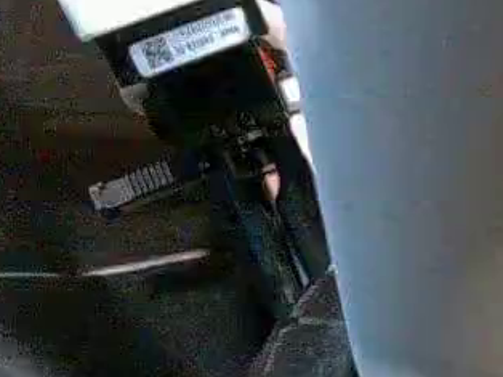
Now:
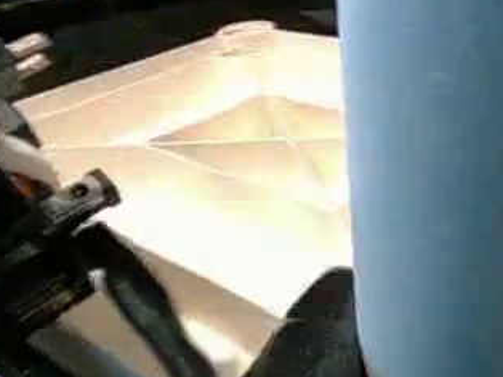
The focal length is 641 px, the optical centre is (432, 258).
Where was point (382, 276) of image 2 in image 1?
moved
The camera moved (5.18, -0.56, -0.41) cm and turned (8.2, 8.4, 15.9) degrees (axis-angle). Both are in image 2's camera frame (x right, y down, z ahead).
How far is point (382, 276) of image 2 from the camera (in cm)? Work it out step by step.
In image 1: it moved, so can't triangulate
Depth by eye ≈ 7.1 cm
